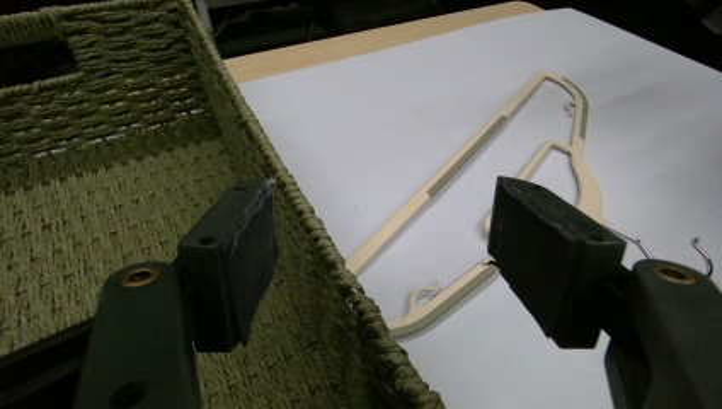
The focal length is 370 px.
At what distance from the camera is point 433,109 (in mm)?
403

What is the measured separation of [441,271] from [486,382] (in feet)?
0.254

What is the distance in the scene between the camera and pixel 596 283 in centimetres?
7.4

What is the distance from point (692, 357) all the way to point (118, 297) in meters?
0.091

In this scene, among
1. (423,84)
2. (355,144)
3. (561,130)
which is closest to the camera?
(355,144)

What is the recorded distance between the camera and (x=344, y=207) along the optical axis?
0.307 metres

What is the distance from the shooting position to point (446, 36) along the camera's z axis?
20.63 inches

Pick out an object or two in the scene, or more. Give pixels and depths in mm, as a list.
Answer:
- white desk (383, 128): 378 mm
- basket (104, 212): 288 mm

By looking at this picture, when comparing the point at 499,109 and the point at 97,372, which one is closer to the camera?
the point at 97,372

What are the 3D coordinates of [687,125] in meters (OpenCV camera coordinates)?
(0.360, -0.088, 0.405)

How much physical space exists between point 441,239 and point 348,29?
2.972ft

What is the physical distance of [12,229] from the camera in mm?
273

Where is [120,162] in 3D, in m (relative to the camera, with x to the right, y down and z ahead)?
(-0.212, -0.037, 0.323)

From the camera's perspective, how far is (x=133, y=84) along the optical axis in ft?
1.047

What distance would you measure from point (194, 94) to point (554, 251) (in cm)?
35.7

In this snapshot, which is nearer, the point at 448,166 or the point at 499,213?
the point at 499,213

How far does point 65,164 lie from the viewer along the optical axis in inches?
12.52

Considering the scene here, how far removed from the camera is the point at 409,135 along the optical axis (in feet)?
1.221
